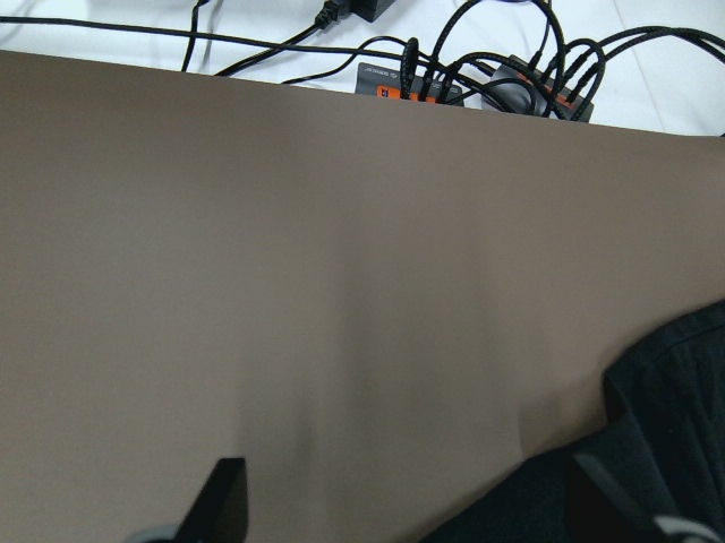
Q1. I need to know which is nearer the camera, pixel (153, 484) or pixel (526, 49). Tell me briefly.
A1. Pixel (153, 484) is the nearer one.

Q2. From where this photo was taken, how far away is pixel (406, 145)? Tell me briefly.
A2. It's about 345mm away.

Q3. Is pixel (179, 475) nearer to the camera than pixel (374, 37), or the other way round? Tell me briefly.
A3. Pixel (179, 475) is closest.

